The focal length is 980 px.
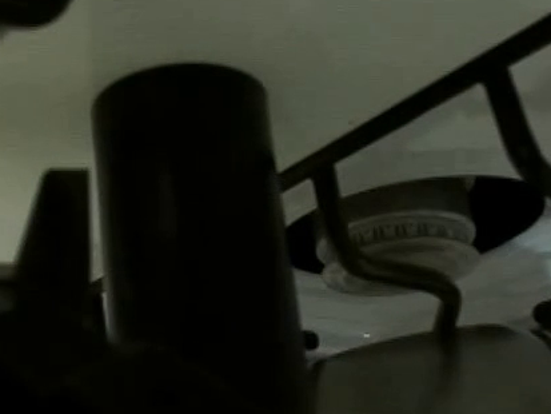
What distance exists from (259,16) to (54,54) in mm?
43

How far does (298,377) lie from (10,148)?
89 mm

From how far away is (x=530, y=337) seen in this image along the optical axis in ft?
1.024

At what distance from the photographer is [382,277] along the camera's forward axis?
0.275m

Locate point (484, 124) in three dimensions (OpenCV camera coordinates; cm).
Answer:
(5.9, -2.4, 28.6)

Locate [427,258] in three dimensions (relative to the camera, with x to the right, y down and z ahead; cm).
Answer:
(5.3, 1.7, 35.7)

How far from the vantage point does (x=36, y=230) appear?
0.433 ft

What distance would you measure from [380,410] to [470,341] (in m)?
0.039

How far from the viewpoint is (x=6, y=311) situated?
11.2cm

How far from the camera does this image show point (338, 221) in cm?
26.6

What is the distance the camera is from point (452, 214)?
1.178 ft

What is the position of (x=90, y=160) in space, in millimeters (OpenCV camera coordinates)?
(-46, -11, 240)

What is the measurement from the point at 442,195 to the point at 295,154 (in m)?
0.112

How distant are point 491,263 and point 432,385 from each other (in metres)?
0.140

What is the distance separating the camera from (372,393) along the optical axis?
292 mm

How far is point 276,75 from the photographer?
214mm

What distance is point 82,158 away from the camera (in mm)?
238

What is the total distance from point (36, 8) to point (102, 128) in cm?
7.3
